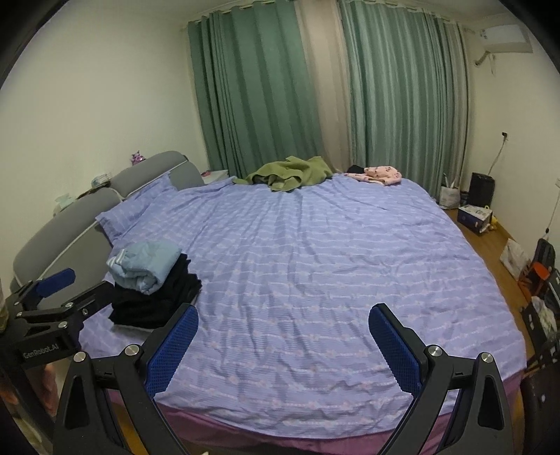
camera range to the point at column 286, row 87: 1.9m
Euclidean the point at column 252, row 233–the point at column 286, row 87: 1.8m
the point at column 252, row 233 z-depth: 1.0m
the point at column 343, row 128 observed depth: 2.0m
